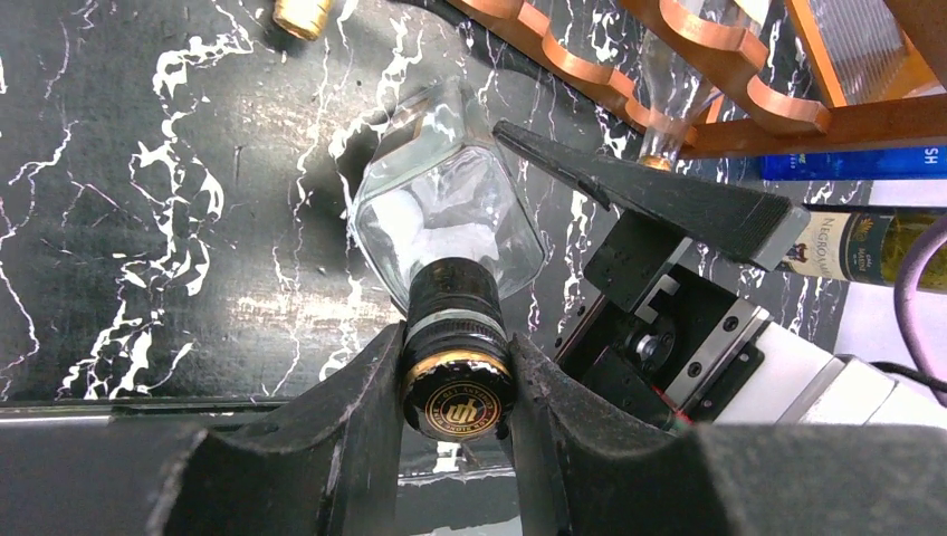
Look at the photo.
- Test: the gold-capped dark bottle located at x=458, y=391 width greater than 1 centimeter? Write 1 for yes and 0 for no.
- 1
